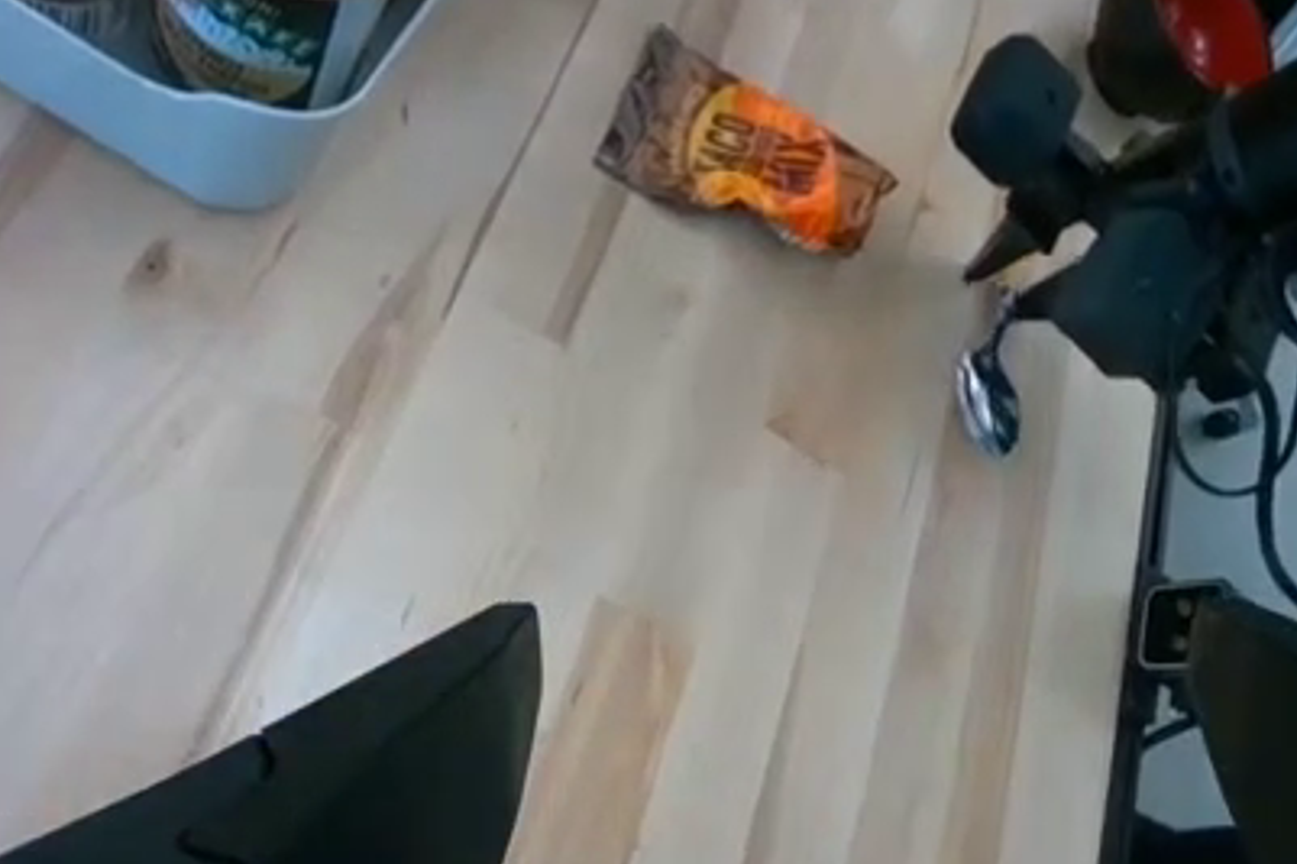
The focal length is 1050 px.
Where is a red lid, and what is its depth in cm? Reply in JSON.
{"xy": [1204, 1], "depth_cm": 61.6}
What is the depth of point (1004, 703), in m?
0.471
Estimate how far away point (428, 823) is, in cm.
8.1
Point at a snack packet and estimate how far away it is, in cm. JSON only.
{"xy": [709, 144], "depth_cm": 43.9}
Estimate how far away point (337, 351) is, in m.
0.341
